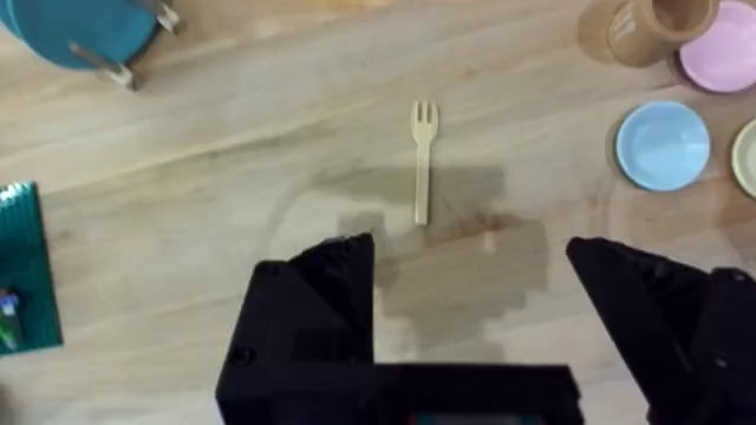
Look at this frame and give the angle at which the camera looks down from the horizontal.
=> 88 deg
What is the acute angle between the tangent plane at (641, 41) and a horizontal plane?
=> 89 deg
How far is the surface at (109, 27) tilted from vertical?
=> 11 deg
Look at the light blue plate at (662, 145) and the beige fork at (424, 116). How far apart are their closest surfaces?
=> 15.8 centimeters
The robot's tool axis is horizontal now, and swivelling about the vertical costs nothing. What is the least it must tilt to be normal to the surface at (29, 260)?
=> 89 deg
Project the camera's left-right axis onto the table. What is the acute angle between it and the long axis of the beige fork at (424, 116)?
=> 90 deg
